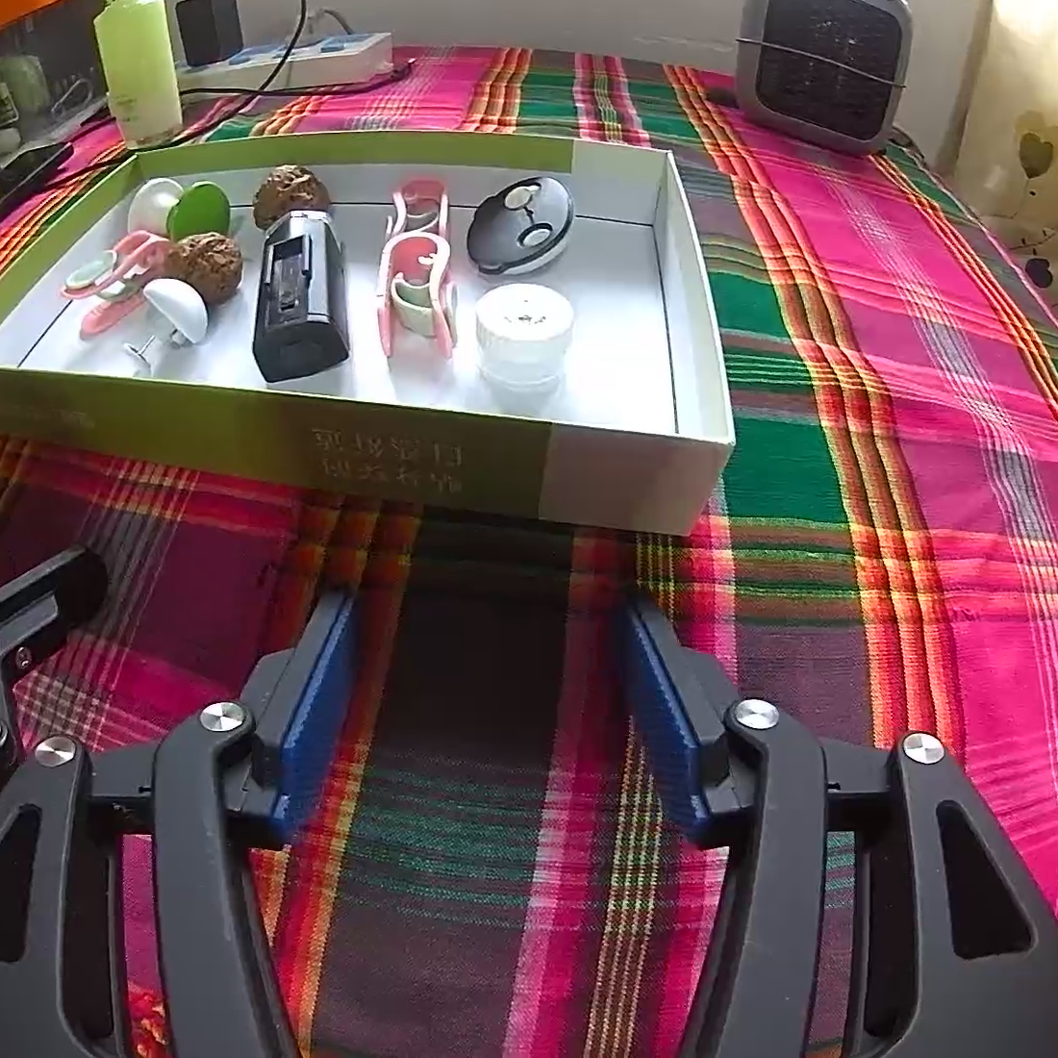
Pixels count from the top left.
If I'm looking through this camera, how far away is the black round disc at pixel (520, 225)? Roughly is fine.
It's about 19 centimetres away.
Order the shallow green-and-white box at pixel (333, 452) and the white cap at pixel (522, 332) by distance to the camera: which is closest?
The shallow green-and-white box is the nearer one.
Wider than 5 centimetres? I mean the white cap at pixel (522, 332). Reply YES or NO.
NO
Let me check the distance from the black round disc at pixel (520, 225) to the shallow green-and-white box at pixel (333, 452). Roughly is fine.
About 11 centimetres.
